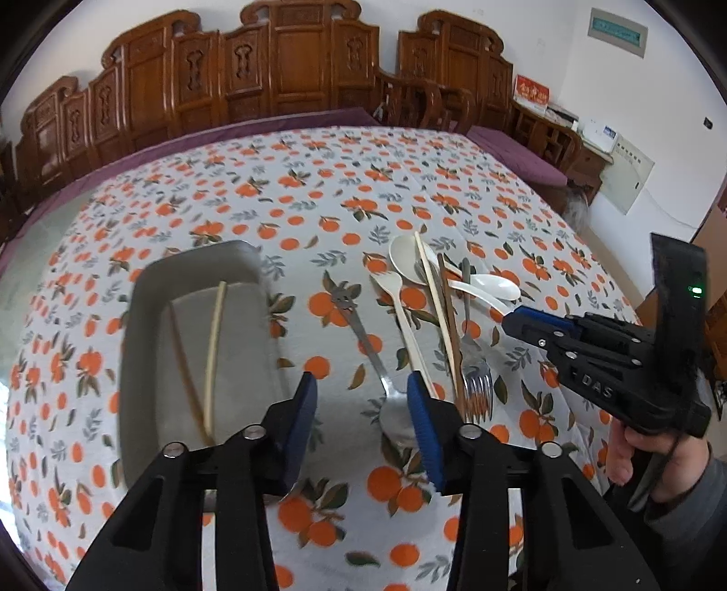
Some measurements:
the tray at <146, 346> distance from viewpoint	7.4 inches
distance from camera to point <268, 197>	14.1 inches
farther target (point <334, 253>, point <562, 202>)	Point <562, 202>
